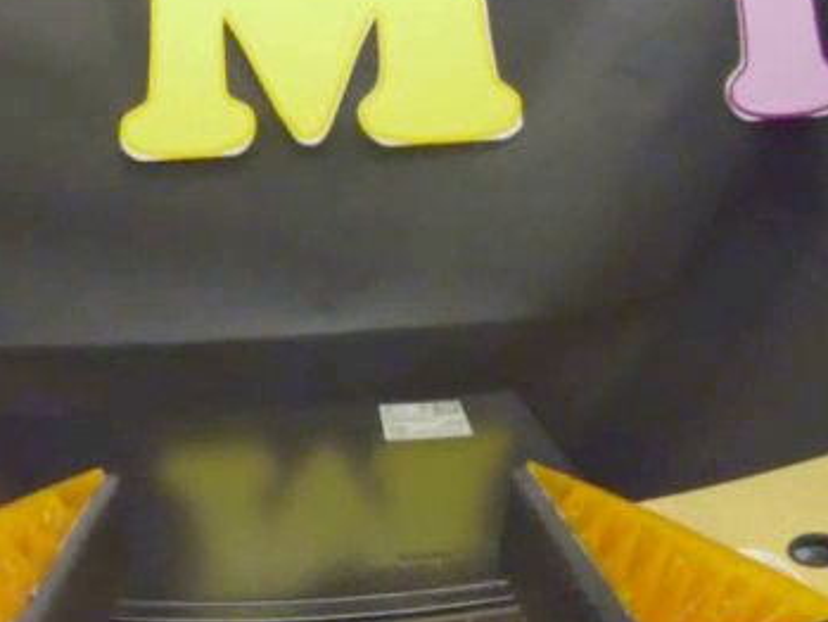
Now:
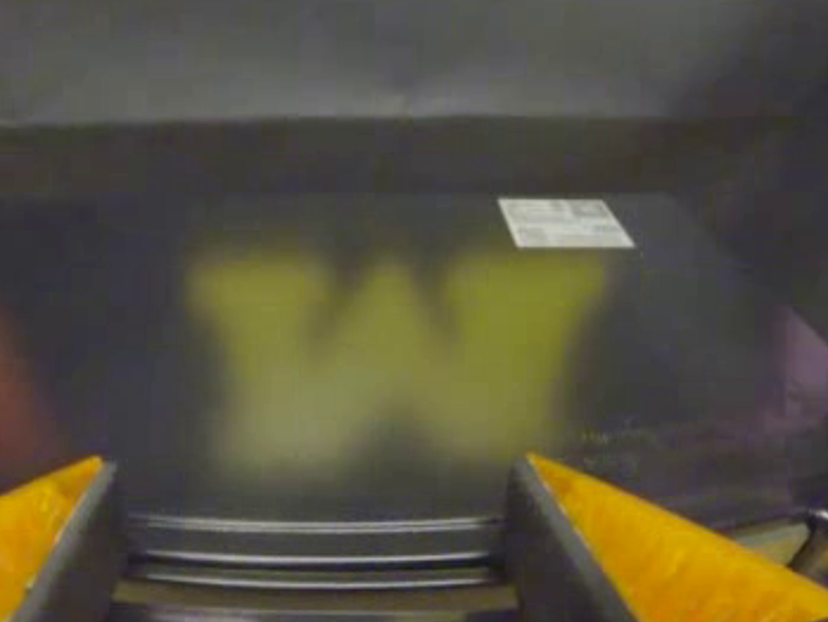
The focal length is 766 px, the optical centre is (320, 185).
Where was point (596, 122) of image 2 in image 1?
[484, 326]
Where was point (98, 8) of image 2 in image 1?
[75, 250]
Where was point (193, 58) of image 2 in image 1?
[153, 290]
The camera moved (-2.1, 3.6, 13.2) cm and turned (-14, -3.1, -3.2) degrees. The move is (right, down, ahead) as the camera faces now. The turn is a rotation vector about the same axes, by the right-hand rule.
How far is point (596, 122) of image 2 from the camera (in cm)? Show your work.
In image 1: (484, 326)
Lens distortion: too large to triangulate
Estimated depth ≈ 51.0 cm
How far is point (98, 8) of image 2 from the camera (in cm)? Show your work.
In image 1: (75, 250)
Lens distortion: too large to triangulate
Estimated depth ≈ 48.2 cm
